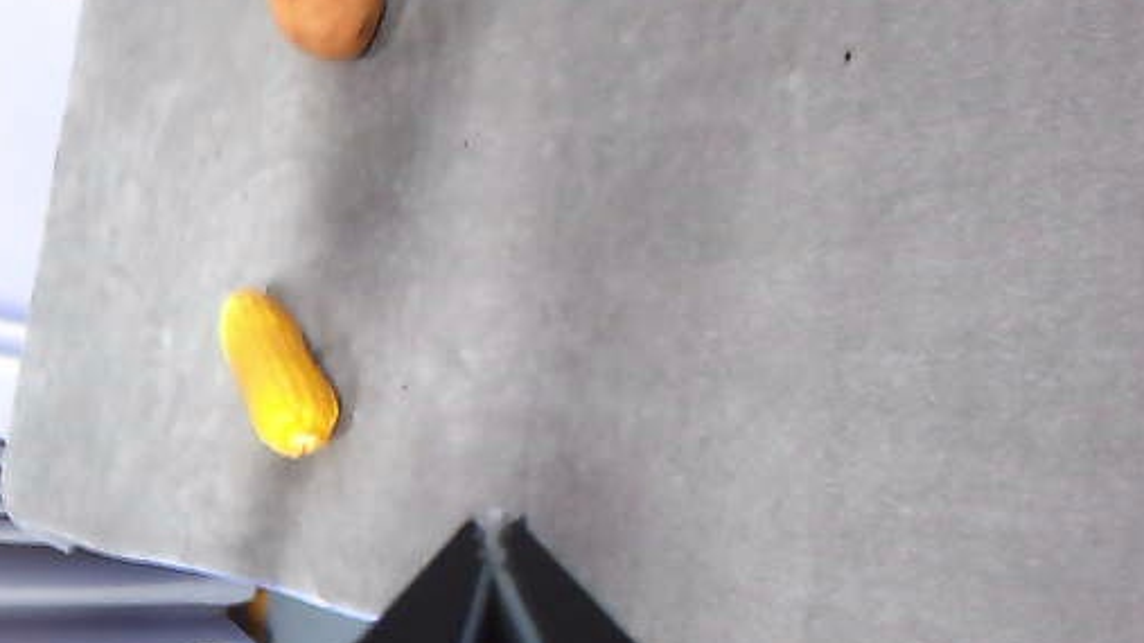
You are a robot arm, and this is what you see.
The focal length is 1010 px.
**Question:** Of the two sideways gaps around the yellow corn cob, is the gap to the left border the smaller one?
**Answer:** yes

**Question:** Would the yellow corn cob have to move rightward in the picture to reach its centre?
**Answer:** yes

